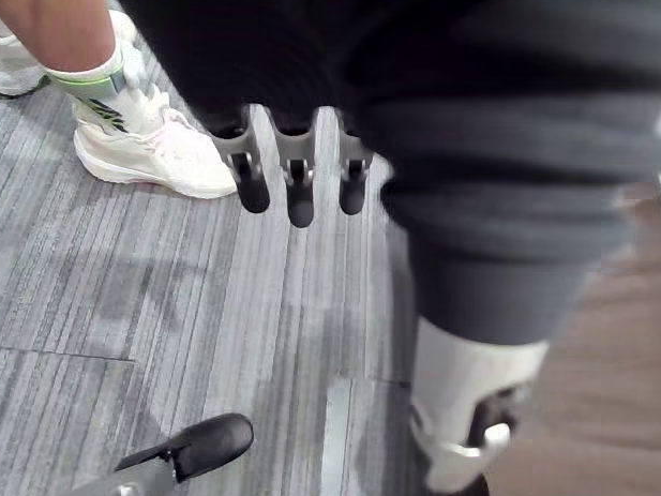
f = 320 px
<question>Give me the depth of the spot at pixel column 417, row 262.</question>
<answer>About 0.064 meters.</answer>
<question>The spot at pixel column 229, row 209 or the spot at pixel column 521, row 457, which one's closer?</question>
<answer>The spot at pixel column 521, row 457.</answer>
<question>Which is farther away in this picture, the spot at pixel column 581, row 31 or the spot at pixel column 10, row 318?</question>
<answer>The spot at pixel column 10, row 318.</answer>
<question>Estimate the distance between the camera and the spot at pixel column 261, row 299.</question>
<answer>About 0.591 meters.</answer>
